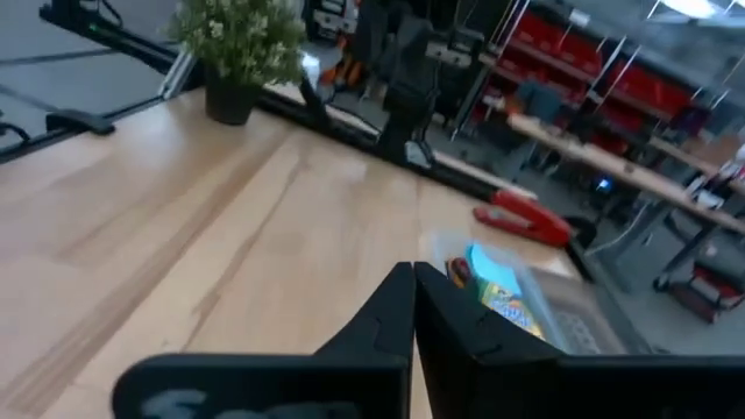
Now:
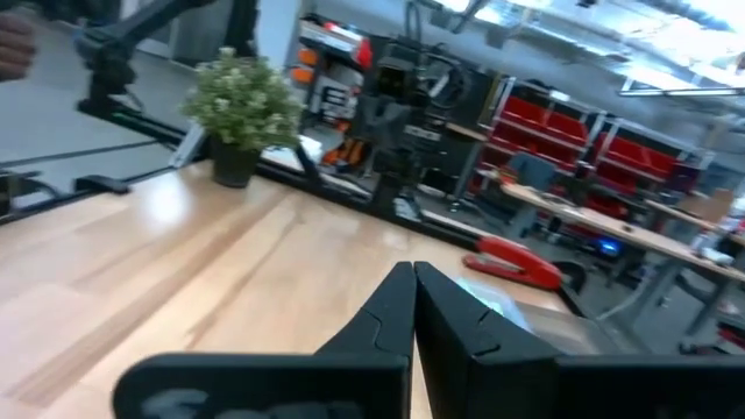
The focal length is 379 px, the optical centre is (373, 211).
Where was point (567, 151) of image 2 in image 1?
[578, 82]
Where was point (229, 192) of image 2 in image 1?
[226, 131]
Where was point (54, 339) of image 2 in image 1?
[44, 325]
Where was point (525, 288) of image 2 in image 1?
[534, 245]
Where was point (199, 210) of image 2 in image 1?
[194, 154]
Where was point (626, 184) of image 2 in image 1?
[632, 118]
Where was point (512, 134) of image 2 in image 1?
[523, 59]
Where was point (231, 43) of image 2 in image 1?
out of view
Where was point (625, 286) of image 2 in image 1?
[614, 223]
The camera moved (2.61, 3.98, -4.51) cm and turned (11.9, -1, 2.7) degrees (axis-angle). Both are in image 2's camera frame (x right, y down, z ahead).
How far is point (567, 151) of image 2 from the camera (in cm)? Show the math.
Match in image 1: (578, 82)
Lens distortion: small
With the camera's turn undone = (578, 82) rotated by (-11.9, 1, -2.7) degrees = (572, 155)
Disparity in x = 572 - 567 = 5 px, too small to triangulate
Estimated depth: about 381.3 cm
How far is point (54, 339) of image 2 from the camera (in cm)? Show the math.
Match in image 1: (44, 325)
Lens distortion: small
With the camera's turn undone = (44, 325) rotated by (-11.9, 1, -2.7) degrees = (33, 433)
Disparity in y = 433 - 339 = 94 px
Pixels from centre = 433 - 211 = 222 px
Depth = (focal length * move down - pixels from centre * move ahead) / disparity = (379 * 3.98 - 222 * (-4.51)) / 94 = (1508.42 - (-1001.22)) / 94 = 2509.64 / 94 = 26.7 cm
